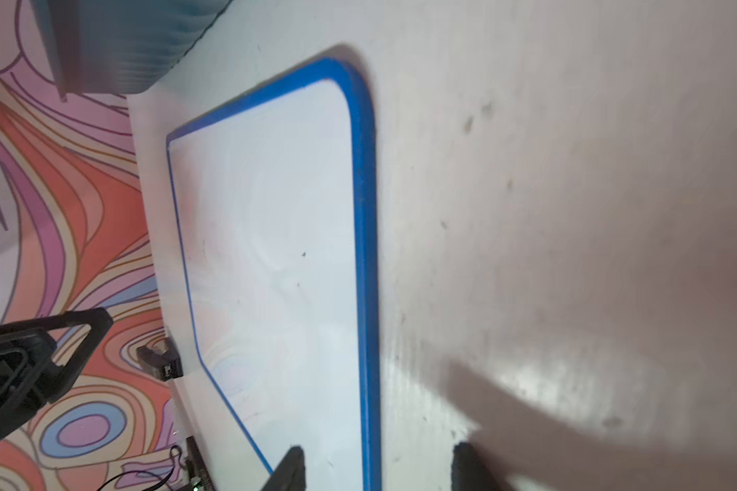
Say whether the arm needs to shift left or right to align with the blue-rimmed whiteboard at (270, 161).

left

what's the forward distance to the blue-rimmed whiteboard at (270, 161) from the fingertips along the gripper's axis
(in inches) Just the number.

3.7

